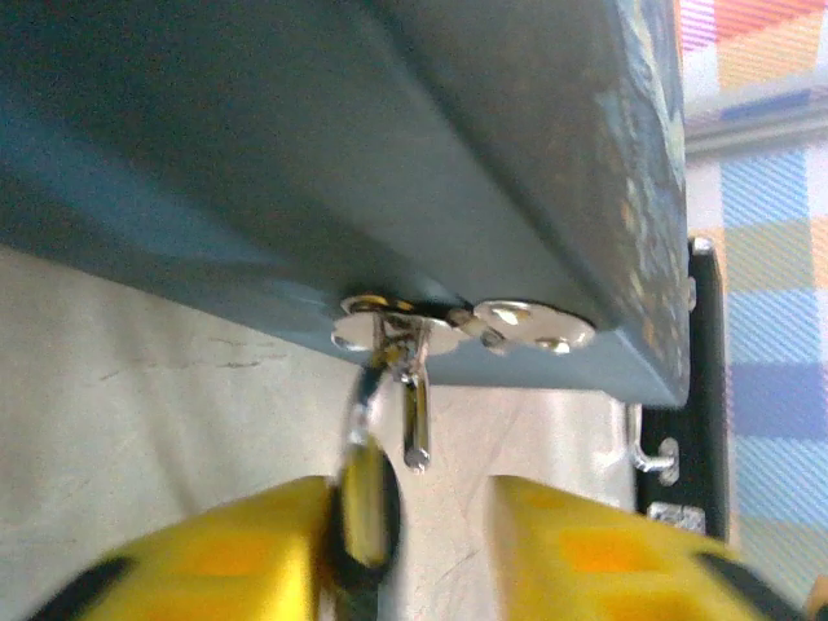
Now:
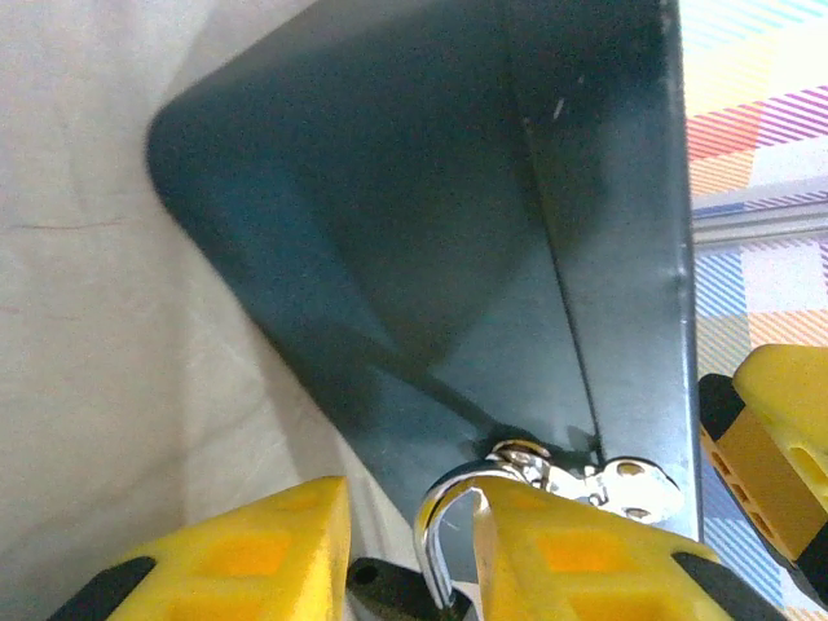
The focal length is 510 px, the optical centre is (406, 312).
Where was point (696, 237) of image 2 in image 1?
[751, 136]
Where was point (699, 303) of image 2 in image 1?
[752, 210]
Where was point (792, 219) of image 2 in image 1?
out of view
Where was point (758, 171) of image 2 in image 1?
out of view
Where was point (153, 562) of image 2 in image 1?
on the gripper
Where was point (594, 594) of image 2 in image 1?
on the gripper
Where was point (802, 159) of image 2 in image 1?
out of view
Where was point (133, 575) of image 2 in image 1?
on the gripper
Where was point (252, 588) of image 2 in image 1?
on the gripper
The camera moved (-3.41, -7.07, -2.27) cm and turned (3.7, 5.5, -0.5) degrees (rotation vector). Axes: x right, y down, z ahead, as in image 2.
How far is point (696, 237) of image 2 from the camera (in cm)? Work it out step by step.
In image 1: (751, 136)
Lens distortion: small
Without the rotation = (751, 136) rotated by (-3.7, -5.5, 0.5) degrees = (679, 183)
Shift in y = 183 - 237 = -54 px
Pixels from centre = 183 - 312 = -129 px
Depth = (focal length · move down - pixels from centre · move ahead) / shift = (510 · (-7.07) - (-129) · (-2.27)) / (-54) = (-3605.7 - 292.83) / (-54) = -3898.53 / (-54) = 72.2 cm
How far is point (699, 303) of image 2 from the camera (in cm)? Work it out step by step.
In image 1: (752, 210)
Lens distortion: small
Without the rotation = (752, 210) rotated by (-3.7, -5.5, 0.5) degrees = (682, 251)
Shift in y = 251 - 303 = -52 px
Pixels from centre = 251 - 312 = -61 px
Depth = (focal length · move down - pixels from centre · move ahead) / shift = (510 · (-7.07) - (-61) · (-2.27)) / (-52) = (-3605.7 - 138.47) / (-52) = -3744.17 / (-52) = 72.0 cm
